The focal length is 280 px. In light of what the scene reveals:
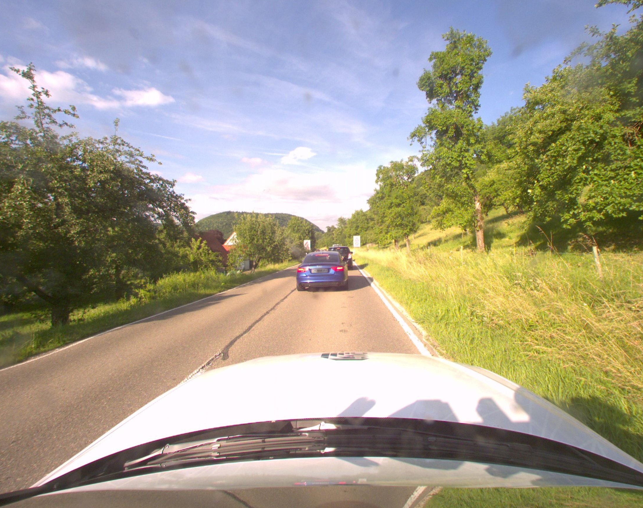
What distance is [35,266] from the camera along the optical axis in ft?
31.2

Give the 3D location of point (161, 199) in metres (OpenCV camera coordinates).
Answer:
(-6.11, -2.08, 11.31)

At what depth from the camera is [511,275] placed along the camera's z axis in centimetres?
609

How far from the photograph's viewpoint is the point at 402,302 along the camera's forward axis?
24.3 feet

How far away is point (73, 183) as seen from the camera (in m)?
9.21

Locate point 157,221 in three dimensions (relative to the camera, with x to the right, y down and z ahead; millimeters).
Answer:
(-6602, -1325, 12008)

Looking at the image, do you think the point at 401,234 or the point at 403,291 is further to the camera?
the point at 401,234

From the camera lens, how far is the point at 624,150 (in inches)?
248

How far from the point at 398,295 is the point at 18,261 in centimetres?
1206

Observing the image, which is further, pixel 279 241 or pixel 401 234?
pixel 279 241

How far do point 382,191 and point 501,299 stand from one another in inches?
1012

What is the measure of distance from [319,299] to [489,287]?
14.6ft

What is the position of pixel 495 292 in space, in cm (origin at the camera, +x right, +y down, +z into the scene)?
(392, 87, 617)

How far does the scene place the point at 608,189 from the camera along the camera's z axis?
6.46m

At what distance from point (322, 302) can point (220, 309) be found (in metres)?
2.67

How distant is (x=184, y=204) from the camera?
39.9 feet

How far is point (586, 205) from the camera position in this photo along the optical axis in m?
7.05

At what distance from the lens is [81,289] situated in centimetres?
1094

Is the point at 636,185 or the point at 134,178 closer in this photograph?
the point at 636,185

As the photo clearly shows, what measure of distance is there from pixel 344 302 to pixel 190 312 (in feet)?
13.0

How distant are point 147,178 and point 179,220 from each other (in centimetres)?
251

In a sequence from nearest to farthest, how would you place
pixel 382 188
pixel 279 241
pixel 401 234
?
pixel 401 234 → pixel 382 188 → pixel 279 241

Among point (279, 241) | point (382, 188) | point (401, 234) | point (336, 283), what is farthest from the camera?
point (279, 241)
